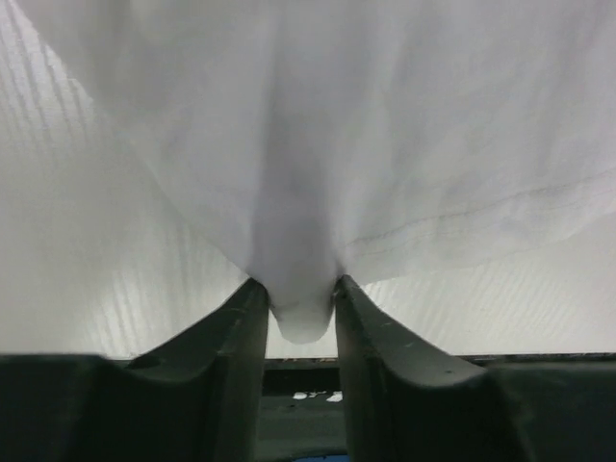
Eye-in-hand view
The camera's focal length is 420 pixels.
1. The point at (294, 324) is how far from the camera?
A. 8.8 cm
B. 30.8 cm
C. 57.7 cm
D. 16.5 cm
D.
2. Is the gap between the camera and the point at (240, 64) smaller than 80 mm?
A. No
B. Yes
A.
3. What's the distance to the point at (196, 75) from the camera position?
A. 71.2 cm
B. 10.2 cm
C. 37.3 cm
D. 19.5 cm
B.
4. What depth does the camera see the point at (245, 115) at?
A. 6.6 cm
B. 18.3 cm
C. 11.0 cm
C.
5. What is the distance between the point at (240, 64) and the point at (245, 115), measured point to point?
1.3 cm
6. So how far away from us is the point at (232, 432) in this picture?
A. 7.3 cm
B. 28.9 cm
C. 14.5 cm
A.
